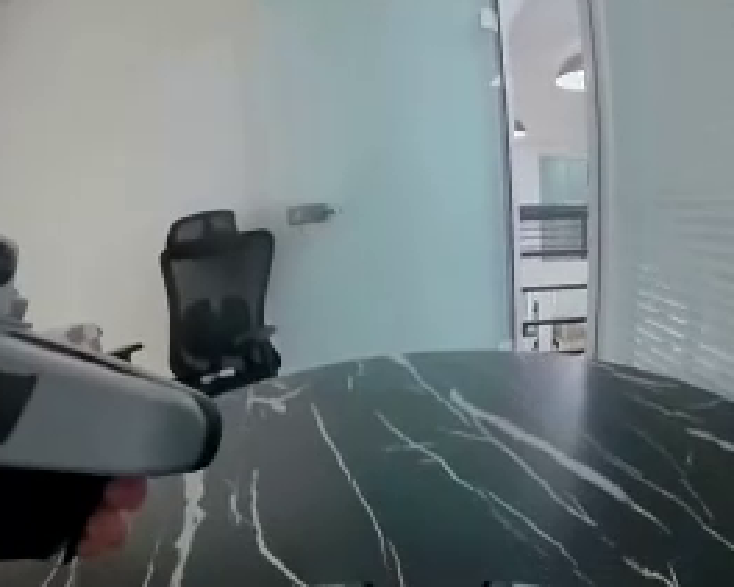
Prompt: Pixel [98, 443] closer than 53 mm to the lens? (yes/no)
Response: no

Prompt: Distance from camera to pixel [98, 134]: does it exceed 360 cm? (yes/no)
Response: no

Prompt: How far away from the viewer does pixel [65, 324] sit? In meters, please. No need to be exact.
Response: 2.20 m

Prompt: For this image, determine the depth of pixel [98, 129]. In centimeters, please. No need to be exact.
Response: 198 cm

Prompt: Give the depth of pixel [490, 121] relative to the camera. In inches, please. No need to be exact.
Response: 68 in

